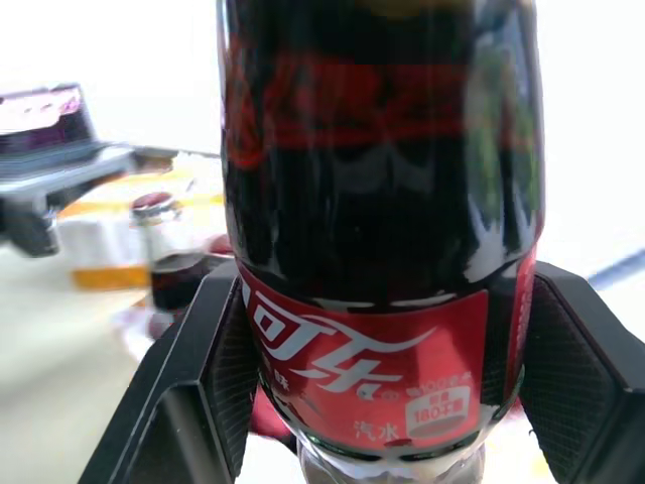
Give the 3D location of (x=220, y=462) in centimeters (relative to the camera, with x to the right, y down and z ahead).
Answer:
(-1.6, 3.5, 6.3)

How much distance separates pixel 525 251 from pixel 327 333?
3.0 centimetres

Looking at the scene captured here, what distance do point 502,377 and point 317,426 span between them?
0.030m

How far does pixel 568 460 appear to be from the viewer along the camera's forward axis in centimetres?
6.2

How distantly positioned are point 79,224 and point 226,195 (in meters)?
0.498

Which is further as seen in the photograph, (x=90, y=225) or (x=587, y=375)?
(x=90, y=225)

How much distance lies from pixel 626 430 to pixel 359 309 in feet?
0.136

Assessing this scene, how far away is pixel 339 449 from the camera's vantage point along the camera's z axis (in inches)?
2.55

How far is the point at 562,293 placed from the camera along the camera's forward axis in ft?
0.222

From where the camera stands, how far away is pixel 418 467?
0.211 feet

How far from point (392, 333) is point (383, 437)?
19mm

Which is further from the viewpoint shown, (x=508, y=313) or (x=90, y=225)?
(x=90, y=225)

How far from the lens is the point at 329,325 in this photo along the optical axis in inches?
2.17

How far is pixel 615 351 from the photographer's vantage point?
5.7cm

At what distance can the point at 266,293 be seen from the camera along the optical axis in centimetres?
5.8

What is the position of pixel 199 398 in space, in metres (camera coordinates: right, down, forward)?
(-0.017, 0.023, 0.057)

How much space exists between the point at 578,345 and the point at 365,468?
3.9 cm

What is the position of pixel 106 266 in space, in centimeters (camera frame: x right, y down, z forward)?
(-25.6, 3.1, 47.8)

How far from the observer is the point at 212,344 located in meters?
0.062

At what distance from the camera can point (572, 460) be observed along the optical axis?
2.43 inches

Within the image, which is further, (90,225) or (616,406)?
(90,225)
